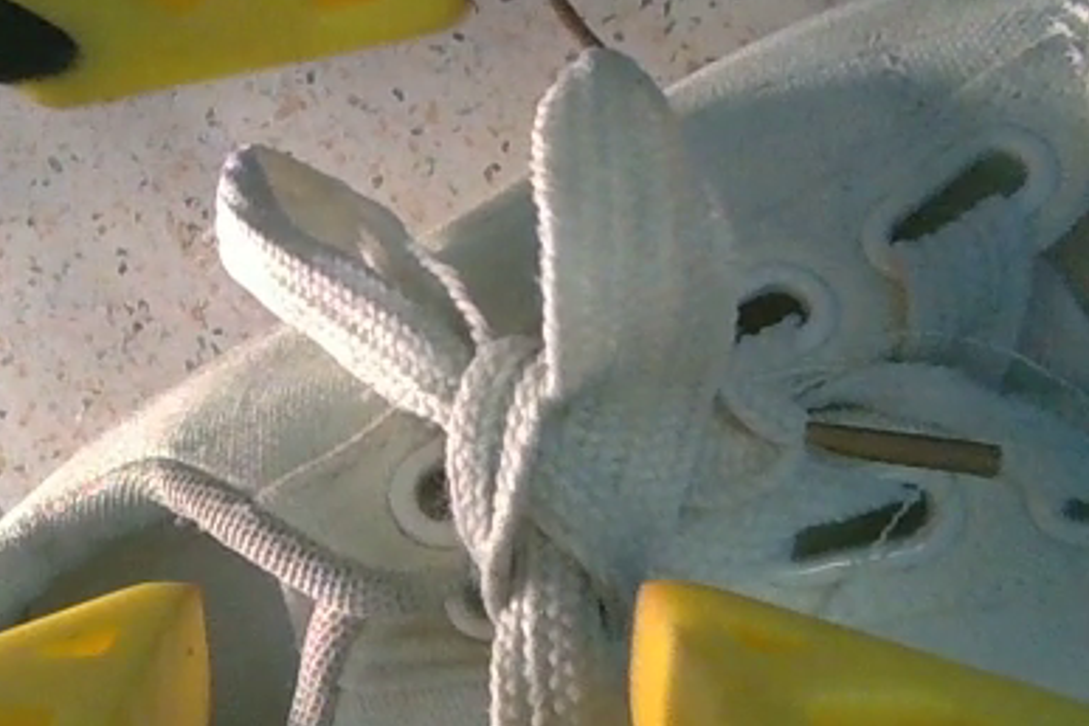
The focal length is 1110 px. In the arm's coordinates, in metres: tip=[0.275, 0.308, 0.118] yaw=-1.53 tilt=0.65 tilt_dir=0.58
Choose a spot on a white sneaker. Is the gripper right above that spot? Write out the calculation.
White sneaker: pixel (989, 204)
Where the gripper would land: (469, 602)
Error right in the picture ~ 0.051 m
Error up in the picture ~ 0.041 m
Picture right, in the arm's axes = (cos(yaw), sin(yaw)) = (cos(-1.53), sin(-1.53)) = (0.041, -0.999)
Picture up, in the arm's axes = (-sin(yaw), cos(yaw)) = (0.999, 0.041)
Move = error right * picture right + error up * picture up = 0.051 * (0.041, -0.999) + 0.041 * (0.999, 0.041) = (0.043, -0.049) m
Target = tip + move = (0.275, 0.308) + (0.043, -0.049) = (0.318, 0.259) m
Length of the move = sqrt(0.043**2 + (-0.049)**2) = 0.065 m
Lined up (within 0.02 m)? 0.065 >= 0.02, so no
